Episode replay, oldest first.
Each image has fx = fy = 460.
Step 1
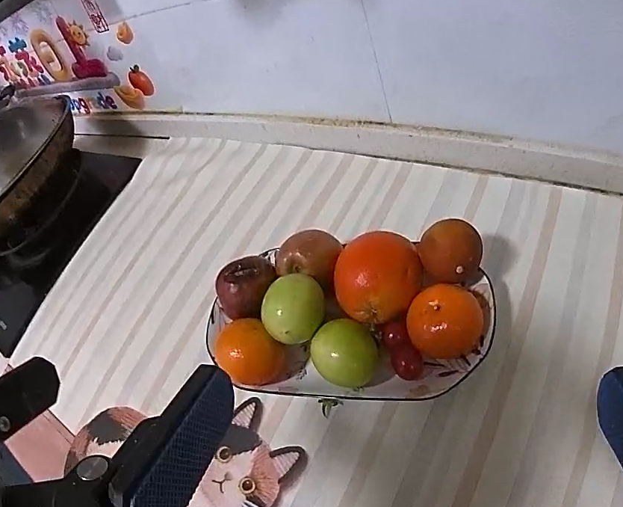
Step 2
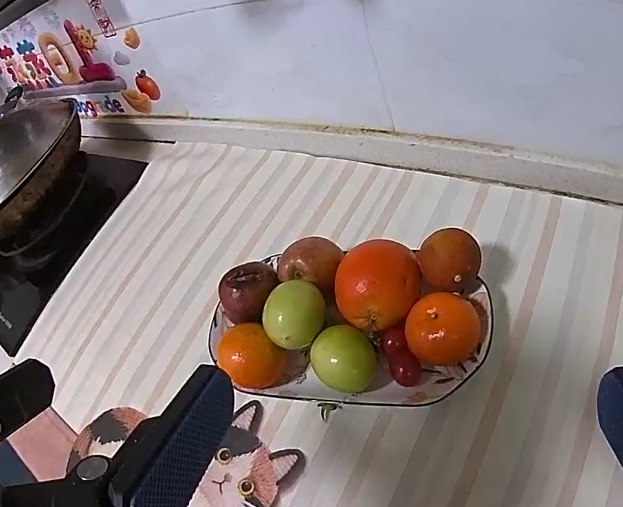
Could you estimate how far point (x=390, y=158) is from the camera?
Roughly 22 inches.

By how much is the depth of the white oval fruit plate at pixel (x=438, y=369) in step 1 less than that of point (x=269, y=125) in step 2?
10 inches.

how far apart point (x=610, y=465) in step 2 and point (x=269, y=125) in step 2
Roughly 23 inches.

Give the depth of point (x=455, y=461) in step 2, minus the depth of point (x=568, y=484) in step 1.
2 inches.

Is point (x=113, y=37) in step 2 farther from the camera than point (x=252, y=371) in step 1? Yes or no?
Yes.

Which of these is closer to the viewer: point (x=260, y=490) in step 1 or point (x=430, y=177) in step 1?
Point (x=260, y=490) in step 1.

